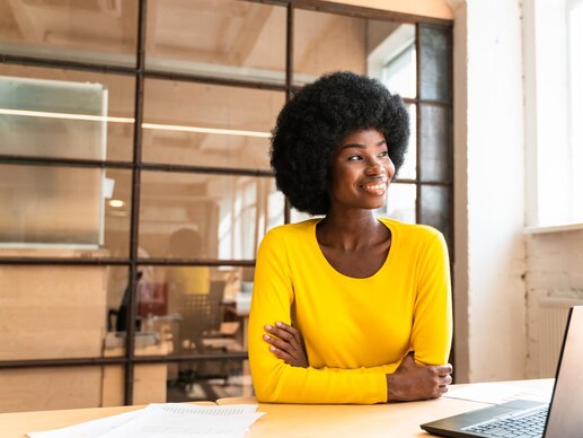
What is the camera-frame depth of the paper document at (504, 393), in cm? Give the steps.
Opposite edges: (445, 394), (552, 390)
True size across the view ≈ 23.8 cm
Size in pixels = sqrt((552 - 445)^2 + (394 - 390)^2) = 107 px
Focal length ≈ 610 px
Distance = focal length * true size / size in pixels = 610 * 23.8 / 107 = 135.7 cm
